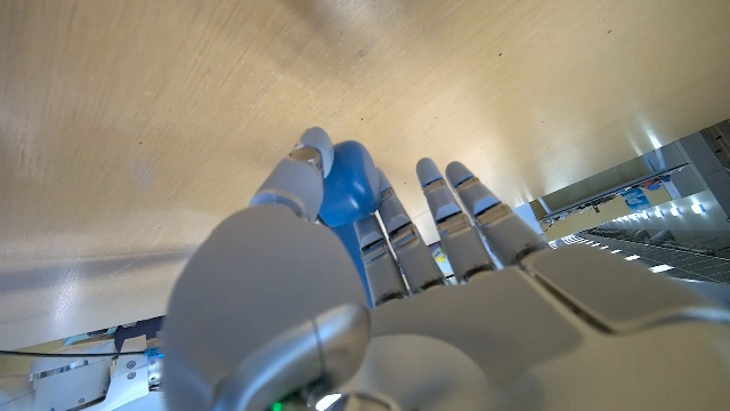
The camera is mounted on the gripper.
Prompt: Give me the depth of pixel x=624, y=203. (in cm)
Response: It's 399.2 cm away.

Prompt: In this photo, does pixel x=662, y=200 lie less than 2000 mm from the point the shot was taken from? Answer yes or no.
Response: No

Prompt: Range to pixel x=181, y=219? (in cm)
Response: Roughly 32.3 cm from the viewpoint.

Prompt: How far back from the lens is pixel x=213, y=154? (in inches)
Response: 9.2 in.

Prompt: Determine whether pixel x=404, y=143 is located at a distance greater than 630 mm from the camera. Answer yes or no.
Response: No

